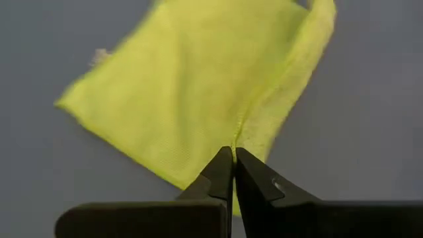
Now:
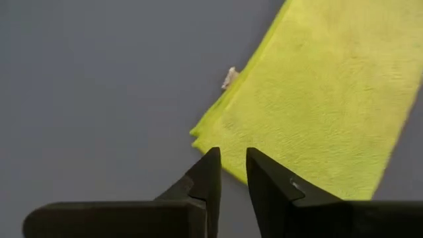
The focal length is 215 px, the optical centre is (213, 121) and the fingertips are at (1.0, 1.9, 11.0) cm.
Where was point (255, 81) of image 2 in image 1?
[125, 61]
